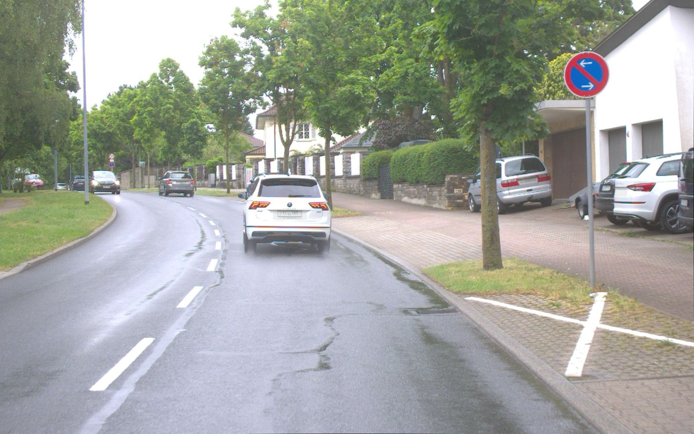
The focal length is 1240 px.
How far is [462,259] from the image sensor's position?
68.4 ft

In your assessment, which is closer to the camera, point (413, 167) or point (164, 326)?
point (164, 326)

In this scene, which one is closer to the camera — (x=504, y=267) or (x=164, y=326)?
(x=164, y=326)

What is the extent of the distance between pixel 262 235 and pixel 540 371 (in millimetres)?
15622

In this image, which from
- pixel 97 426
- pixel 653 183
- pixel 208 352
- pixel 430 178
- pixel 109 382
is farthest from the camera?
pixel 430 178

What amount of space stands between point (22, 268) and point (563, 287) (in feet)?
30.6

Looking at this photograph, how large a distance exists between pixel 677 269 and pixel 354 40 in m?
28.4

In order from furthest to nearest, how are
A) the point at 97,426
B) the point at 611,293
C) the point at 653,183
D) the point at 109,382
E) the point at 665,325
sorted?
the point at 653,183 → the point at 611,293 → the point at 665,325 → the point at 109,382 → the point at 97,426

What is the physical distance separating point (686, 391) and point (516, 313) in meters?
5.15

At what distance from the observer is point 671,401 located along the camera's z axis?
840 centimetres

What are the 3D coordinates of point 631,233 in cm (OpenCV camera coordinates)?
(599, 43, 2589)

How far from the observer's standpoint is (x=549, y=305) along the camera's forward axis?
1436 cm

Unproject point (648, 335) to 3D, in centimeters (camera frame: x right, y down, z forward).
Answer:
(281, 113, 1146)

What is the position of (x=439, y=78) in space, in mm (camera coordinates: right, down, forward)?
(4542, -6363, 59226)

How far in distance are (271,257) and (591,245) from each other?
20.7 feet

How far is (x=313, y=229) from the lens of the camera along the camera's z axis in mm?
25075

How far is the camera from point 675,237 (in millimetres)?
24417

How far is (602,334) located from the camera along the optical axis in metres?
11.8

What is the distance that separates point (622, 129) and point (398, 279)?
2015cm

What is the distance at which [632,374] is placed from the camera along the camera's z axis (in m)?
9.60

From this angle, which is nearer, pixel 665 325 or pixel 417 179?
pixel 665 325

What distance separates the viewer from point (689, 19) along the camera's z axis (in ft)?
103

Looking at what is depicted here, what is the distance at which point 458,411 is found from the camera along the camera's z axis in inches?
331
